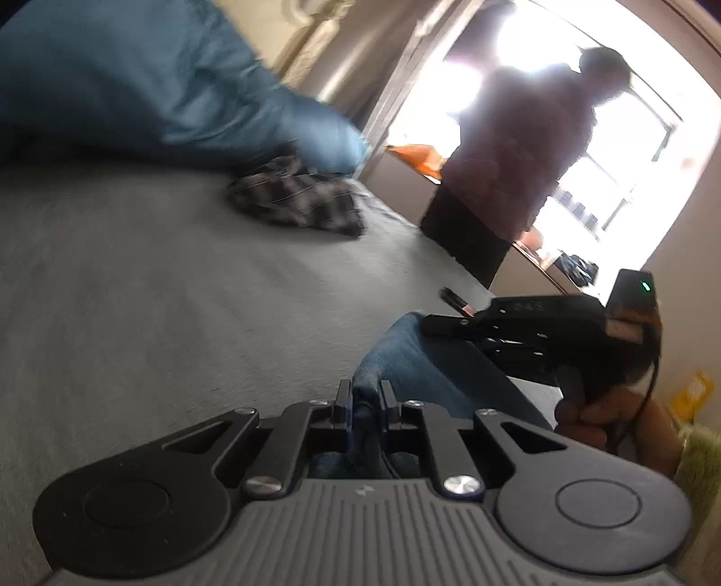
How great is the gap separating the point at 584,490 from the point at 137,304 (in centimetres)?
26.1

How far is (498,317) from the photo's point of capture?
23.4cm

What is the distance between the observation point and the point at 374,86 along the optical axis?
1367 millimetres

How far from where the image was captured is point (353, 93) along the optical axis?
4.609 feet

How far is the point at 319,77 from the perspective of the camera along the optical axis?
4.347 ft

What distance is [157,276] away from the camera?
234mm

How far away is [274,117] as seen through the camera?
52.4cm

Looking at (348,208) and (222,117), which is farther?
(348,208)

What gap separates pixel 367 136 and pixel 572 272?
1.275 metres

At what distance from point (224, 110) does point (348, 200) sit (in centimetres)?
25.7

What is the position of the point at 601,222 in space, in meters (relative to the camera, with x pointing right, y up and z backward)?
(1.585, 0.593, -1.841)

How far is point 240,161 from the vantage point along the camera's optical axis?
0.482 meters

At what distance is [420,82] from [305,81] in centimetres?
59.7

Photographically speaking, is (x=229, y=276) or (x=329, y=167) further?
(x=329, y=167)

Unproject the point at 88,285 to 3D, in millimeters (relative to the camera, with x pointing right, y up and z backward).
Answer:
(-198, 17, -179)

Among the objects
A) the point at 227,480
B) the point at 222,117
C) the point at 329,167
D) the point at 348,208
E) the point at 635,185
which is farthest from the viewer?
the point at 635,185

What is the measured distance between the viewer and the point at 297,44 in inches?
41.59
